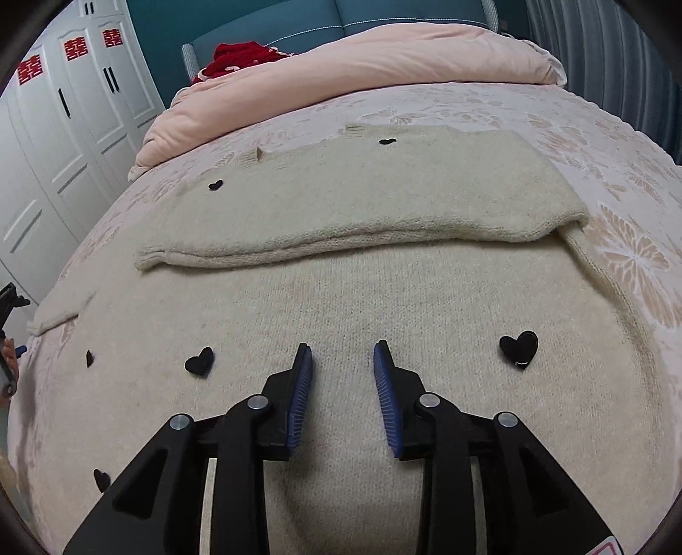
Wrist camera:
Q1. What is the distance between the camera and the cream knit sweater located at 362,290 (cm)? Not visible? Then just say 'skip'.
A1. approximately 14.2 cm

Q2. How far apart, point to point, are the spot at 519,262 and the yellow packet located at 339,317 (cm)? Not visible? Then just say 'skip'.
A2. skip

